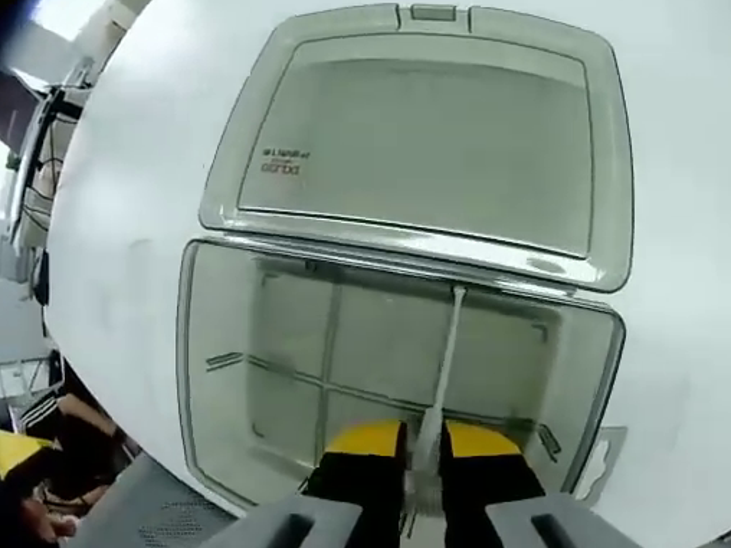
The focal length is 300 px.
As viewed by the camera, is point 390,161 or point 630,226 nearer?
point 630,226

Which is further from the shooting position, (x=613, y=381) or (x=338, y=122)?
(x=338, y=122)

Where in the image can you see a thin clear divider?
(443, 355)

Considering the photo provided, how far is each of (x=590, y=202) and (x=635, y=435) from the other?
124mm

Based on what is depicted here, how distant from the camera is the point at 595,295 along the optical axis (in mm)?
106

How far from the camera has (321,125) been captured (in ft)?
0.384

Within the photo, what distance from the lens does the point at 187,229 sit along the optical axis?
17.4 cm

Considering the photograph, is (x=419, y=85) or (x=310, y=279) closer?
(x=419, y=85)

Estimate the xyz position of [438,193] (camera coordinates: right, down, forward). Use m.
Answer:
(0.025, -0.029, 0.104)

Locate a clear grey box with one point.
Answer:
[192, 370]

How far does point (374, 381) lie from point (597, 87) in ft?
0.548

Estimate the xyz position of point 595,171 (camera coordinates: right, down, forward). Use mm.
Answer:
(85, -41, 86)

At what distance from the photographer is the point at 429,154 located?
10.6cm

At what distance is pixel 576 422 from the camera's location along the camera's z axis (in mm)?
77

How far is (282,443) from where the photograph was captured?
14.6 cm

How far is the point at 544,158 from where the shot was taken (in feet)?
0.306

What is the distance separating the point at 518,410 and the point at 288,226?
0.126 metres

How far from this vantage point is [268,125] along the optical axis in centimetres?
12.1

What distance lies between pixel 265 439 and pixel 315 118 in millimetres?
167
